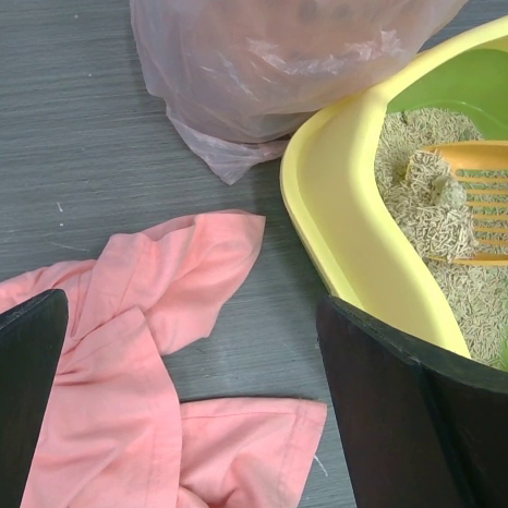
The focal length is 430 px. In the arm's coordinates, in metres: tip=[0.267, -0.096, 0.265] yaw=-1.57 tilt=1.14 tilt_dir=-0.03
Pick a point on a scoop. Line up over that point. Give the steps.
Scoop: pixel (492, 201)
Going straight down, the gripper lands at: (174, 337)
Offset right in the image ~ 0.274 m
Offset up in the image ~ 0.118 m
Image right, in the arm's axes = (cos(yaw), sin(yaw)) = (cos(-1.57), sin(-1.57)) = (0.001, -1.000)
Image up, in the arm's axes = (-sin(yaw), cos(yaw)) = (1.000, 0.001)
Move = offset right * image right + offset up * image up = 0.274 * (0.001, -1.000) + 0.118 * (1.000, 0.001) = (0.118, -0.274) m
Goal = tip + move = (0.267, -0.096) + (0.118, -0.274) = (0.385, -0.370) m
Length of the move = sqrt(0.118**2 + (-0.274)**2) = 0.298 m
Lined up before the move (within 0.02 m)? 0.298 >= 0.02, so no
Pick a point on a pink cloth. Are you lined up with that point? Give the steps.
Pink cloth: pixel (130, 359)
Going straight down, the gripper lands at: (174, 337)
Offset right in the image ~ -0.036 m
Offset up in the image ~ -0.020 m
Image right, in the arm's axes = (cos(yaw), sin(yaw)) = (cos(-1.57), sin(-1.57)) = (0.001, -1.000)
Image up, in the arm's axes = (-sin(yaw), cos(yaw)) = (1.000, 0.001)
Move = offset right * image right + offset up * image up = -0.036 * (0.001, -1.000) + (-0.020) * (1.000, 0.001) = (-0.020, 0.036) m
Goal = tip + move = (0.267, -0.096) + (-0.020, 0.036) = (0.247, -0.060) m
Length of the move = sqrt((-0.020)**2 + 0.036**2) = 0.041 m
Lined up (within 0.02 m)? 0.041 >= 0.02, so no
